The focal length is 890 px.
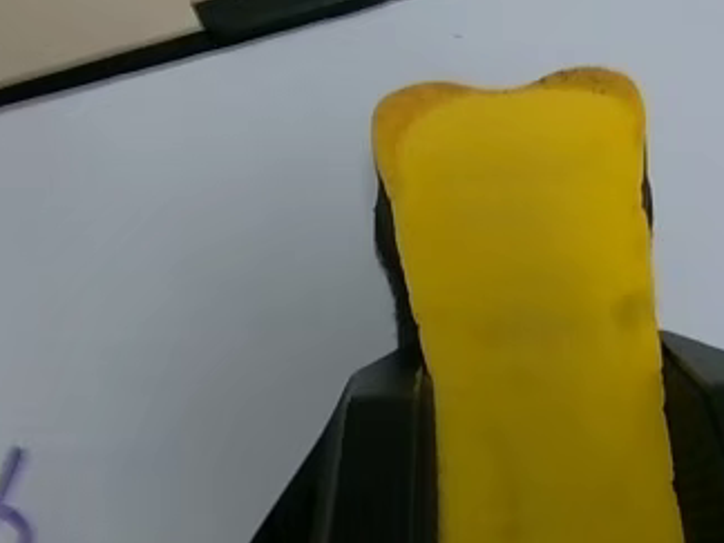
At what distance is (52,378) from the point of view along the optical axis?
12.2 cm

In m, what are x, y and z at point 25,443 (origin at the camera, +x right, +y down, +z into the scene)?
(-0.044, 0.023, 0.119)

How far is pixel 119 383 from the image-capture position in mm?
120

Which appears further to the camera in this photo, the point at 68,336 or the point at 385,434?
the point at 68,336

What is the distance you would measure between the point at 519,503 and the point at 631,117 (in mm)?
46

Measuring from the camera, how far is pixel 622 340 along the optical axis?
8.7 cm

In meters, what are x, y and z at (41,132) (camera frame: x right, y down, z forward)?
(-0.047, -0.020, 0.136)

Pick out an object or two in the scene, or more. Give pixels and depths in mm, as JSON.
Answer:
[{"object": "eraser", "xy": [537, 383], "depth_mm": 86}]

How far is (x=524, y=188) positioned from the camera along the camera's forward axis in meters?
0.096

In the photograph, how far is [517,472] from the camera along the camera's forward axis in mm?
83

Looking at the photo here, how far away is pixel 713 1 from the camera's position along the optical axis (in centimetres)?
12.5

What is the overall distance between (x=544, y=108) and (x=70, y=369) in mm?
71

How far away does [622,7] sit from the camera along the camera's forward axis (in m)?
0.127

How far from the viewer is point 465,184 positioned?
97mm

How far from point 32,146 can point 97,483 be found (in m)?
0.052

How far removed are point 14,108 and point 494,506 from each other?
0.098 meters

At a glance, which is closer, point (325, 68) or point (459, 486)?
point (459, 486)
